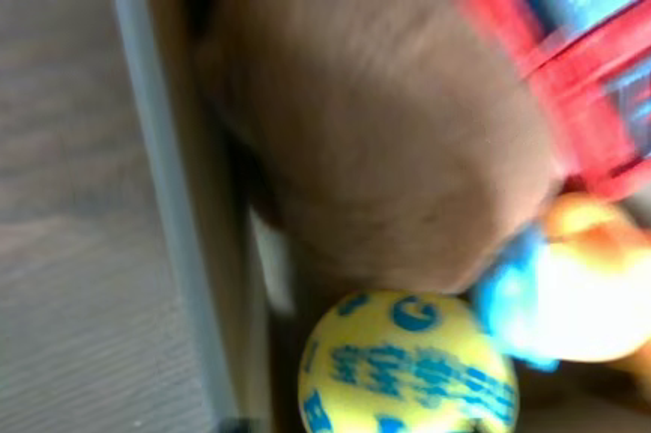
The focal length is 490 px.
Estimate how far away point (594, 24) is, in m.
0.130
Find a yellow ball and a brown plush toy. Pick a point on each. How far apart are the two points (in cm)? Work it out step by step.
Yellow ball: at (408, 381), depth ≈ 12.2 cm
Brown plush toy: at (367, 92), depth ≈ 10.7 cm
Gap across the image ≈ 6.7 cm
Depth gap = 12.2 - 10.7 = 1.5 cm
Straight-line distance = √(gap across the image² + depth gap²) = √(6.7² + 1.5²) = 6.9 cm
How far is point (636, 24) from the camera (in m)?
0.131
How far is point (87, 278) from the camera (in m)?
0.191
